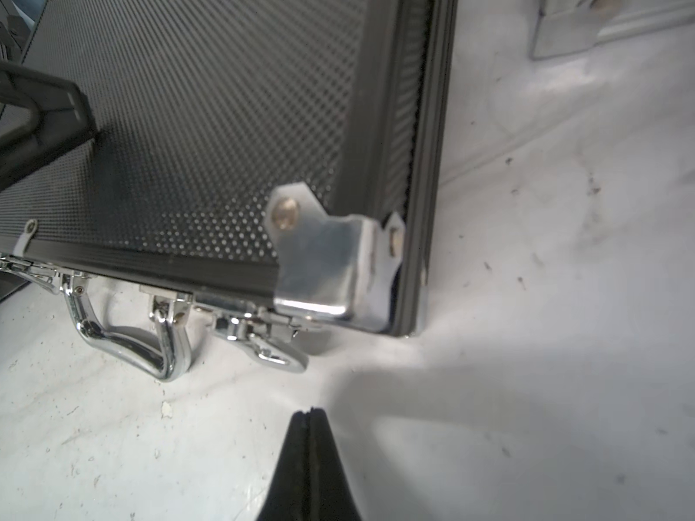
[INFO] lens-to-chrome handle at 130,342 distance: 14.6 cm
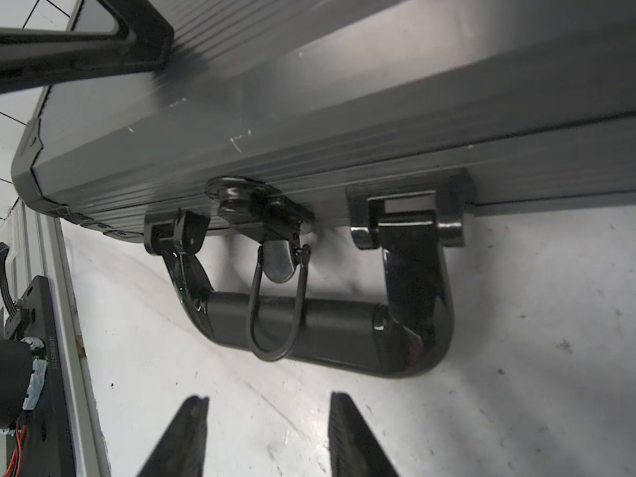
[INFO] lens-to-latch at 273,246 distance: 15.9 cm
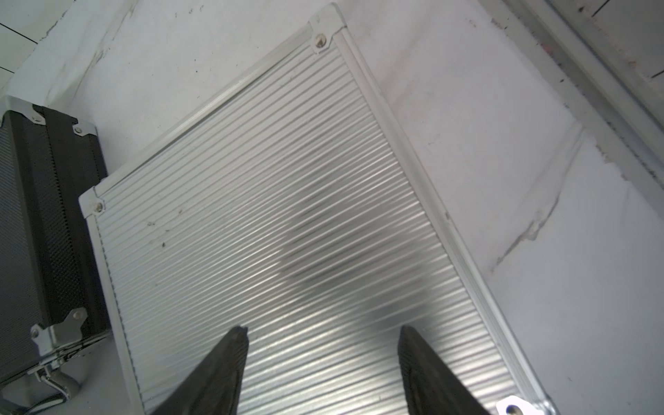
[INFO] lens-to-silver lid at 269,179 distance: 13.4 cm
